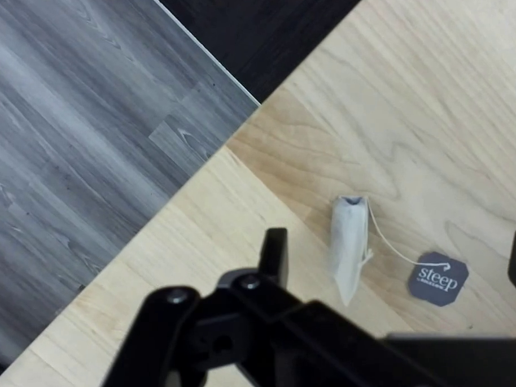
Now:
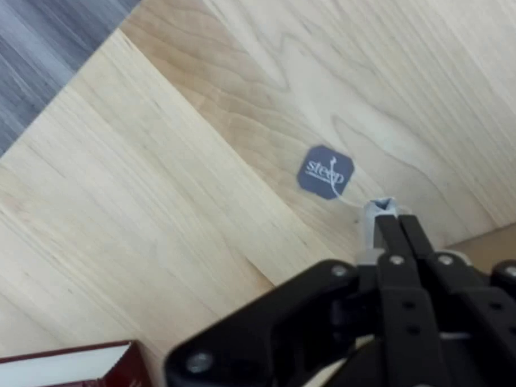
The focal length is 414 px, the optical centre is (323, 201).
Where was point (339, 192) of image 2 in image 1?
[452, 298]
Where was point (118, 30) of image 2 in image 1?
[225, 147]
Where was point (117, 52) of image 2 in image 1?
[223, 168]
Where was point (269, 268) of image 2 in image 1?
hidden
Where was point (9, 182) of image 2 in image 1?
[103, 301]
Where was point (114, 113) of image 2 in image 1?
[217, 228]
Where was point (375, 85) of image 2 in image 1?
[489, 189]
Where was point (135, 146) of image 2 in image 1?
[237, 260]
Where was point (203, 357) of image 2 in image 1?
on the gripper
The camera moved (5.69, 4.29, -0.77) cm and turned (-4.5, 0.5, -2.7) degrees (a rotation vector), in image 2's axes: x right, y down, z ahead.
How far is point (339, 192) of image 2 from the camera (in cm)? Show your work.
In image 1: (452, 298)
Lens distortion: small
Without the rotation = (452, 298) rotated by (4.5, -0.5, 2.7) degrees = (442, 270)
Parallax in x = 442 - 339 = 103 px
Pixels from centre = 442 - 323 = 119 px
Depth = (focal length * move right - pixels from centre * move ahead) / parallax = (414 * 5.69 - 119 * (-0.77)) / 103 = (2355.66 - (-91.63)) / 103 = 2447.29 / 103 = 23.8 cm
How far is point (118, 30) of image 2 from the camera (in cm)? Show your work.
In image 1: (225, 147)
Lens distortion: small
Without the rotation = (225, 147) rotated by (4.5, -0.5, 2.7) degrees = (223, 109)
Parallax in x = 223 - 118 = 105 px
Pixels from centre = 223 - 323 = -100 px
Depth = (focal length * move right - pixels from centre * move ahead) / parallax = (414 * 5.69 - (-100) * (-0.77)) / 105 = (2355.66 - 77) / 105 = 2278.66 / 105 = 21.7 cm
